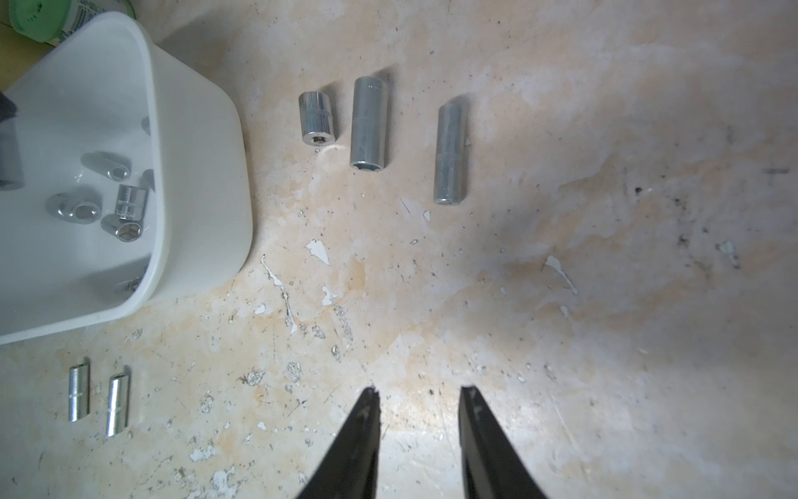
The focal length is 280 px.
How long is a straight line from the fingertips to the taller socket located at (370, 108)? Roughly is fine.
Around 0.14 m, I'd say.

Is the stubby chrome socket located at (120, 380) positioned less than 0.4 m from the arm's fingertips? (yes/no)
yes

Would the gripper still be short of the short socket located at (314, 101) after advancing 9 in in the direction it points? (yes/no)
no

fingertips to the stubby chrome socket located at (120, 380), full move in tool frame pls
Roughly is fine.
It's 0.26 m to the left, 0.12 m down and 0.11 m forward.

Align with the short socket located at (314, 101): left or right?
For the short socket located at (314, 101), it's left.

